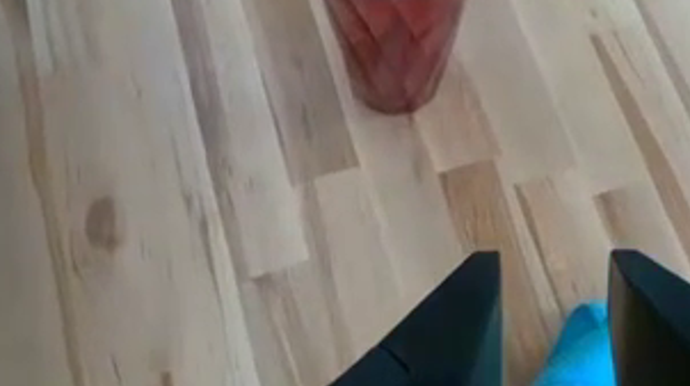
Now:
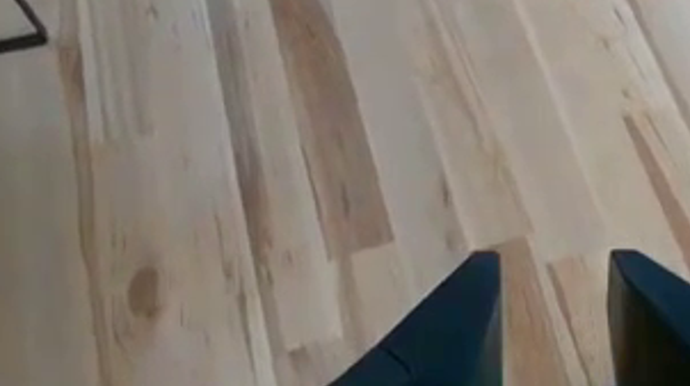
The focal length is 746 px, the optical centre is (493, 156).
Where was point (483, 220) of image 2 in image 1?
[449, 144]
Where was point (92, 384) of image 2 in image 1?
[52, 318]
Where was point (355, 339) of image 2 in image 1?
[321, 262]
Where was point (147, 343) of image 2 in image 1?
[107, 274]
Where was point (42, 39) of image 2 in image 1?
out of view
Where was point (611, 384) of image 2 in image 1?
[579, 303]
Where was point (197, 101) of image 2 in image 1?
[148, 26]
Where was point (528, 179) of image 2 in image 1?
[494, 101]
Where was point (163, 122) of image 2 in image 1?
[113, 48]
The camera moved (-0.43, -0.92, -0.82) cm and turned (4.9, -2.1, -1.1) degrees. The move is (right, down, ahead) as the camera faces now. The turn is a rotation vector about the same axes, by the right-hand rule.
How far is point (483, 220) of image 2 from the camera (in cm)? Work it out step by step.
In image 1: (449, 144)
Lens distortion: small
With the camera's turn undone = (449, 144) rotated by (-4.9, 2.1, 1.1) degrees = (476, 207)
Disparity in y = 207 - 220 = -13 px
Pixels from centre = 207 - 156 = 51 px
Depth = (focal length * move down - pixels from centre * move ahead) / disparity = (746 * (-0.92) - 51 * (-0.82)) / (-13) = (-686.32 - (-41.82)) / (-13) = -644.5 / (-13) = 49.6 cm
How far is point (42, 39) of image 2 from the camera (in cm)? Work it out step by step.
In image 1: out of view, so can't triangulate
Estimated depth: about 51.7 cm
